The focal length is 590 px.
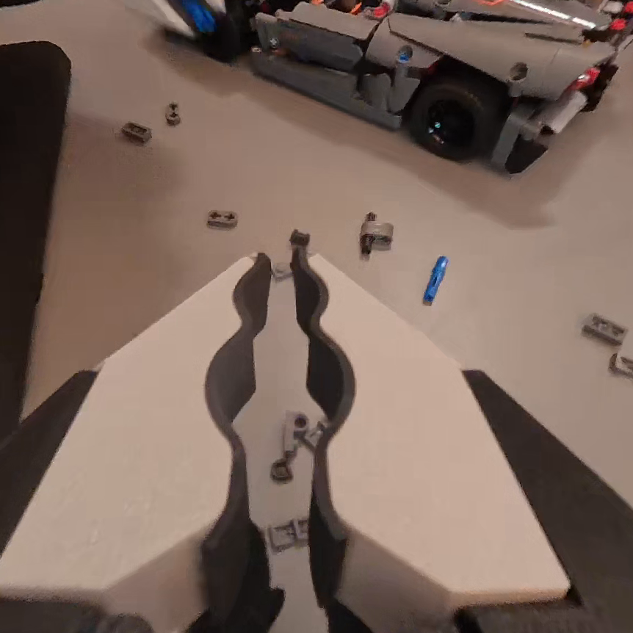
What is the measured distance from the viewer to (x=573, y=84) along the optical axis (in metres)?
0.262

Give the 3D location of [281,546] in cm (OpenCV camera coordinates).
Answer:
(-1.3, 8.3, 21.4)

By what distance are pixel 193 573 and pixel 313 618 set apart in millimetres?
154

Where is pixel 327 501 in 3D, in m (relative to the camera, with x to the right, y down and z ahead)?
(0.001, 0.023, 0.074)

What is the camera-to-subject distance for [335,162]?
323mm

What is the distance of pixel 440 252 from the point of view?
0.289 meters

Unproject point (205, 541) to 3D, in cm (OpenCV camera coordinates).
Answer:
(-1.3, 2.6, 6.8)

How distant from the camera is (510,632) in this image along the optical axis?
0.201 feet

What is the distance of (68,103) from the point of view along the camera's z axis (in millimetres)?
353

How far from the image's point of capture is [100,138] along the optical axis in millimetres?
336

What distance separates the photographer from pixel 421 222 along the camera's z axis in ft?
0.984

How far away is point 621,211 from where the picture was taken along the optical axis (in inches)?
11.89

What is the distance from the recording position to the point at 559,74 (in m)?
0.263
